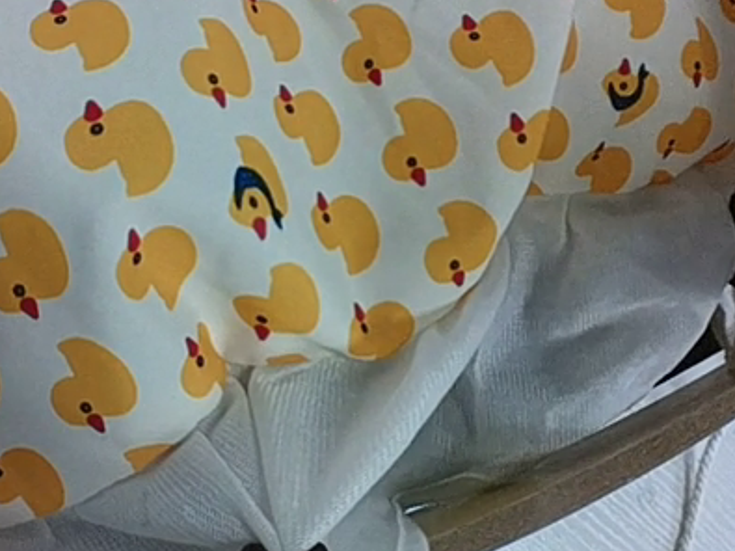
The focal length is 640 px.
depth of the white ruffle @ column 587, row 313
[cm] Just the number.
15.3

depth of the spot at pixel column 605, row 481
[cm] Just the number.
14.8

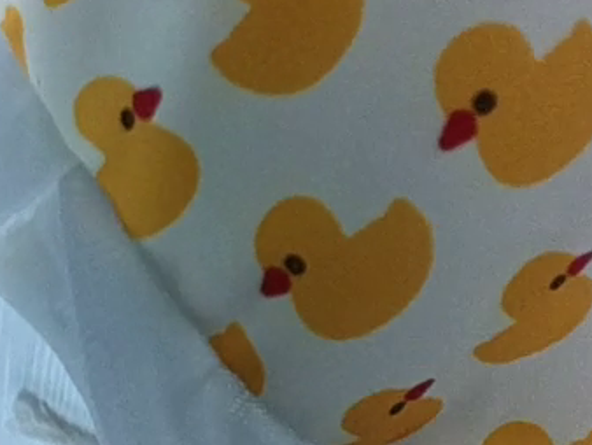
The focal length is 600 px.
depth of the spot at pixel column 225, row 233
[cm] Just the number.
10.2

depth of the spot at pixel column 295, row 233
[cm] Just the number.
10.1

